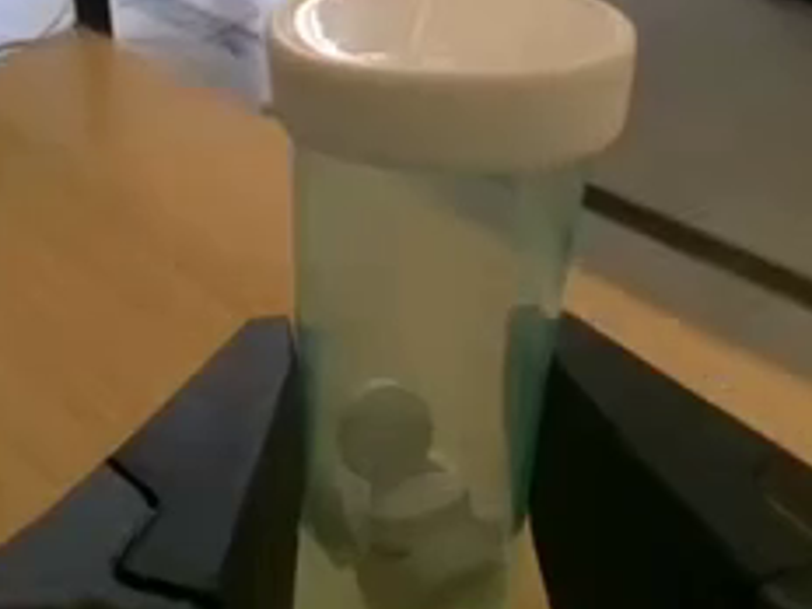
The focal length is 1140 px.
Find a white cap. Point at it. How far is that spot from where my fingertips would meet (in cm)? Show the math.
Where the fingertips would meet: pixel (421, 360), depth ≈ 10.9 cm
White cap: pixel (453, 64), depth ≈ 7.5 cm
Ahead = object depth − fingertip depth = 7.5 − 10.9 = -3.4 cm
Right of the fingertips ≈ -0.1 cm
Down from the fingertips ≈ -2.5 cm
Distance = √(ahead² + right² + down²) = √((-3.4)² + (-0.1)² + (-2.5)²) = 4.2 cm
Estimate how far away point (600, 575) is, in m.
0.079
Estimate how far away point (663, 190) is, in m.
1.921
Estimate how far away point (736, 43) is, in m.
2.331
